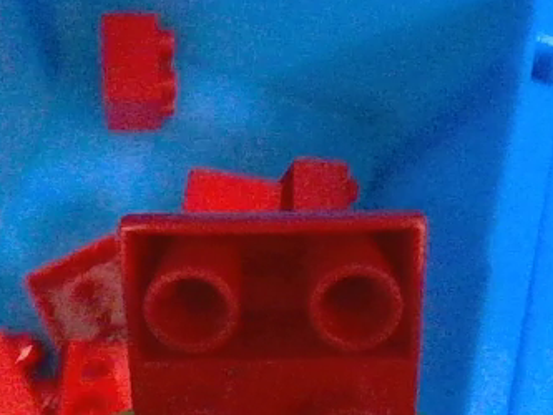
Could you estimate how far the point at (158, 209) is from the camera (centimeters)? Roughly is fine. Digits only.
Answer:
24
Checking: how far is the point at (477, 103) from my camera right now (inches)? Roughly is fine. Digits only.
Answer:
7
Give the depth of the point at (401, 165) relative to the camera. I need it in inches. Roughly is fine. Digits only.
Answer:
9
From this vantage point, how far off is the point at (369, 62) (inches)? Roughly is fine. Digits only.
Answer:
9
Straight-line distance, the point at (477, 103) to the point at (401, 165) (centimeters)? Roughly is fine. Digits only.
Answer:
5
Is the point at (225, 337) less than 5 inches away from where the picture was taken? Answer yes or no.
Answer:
yes
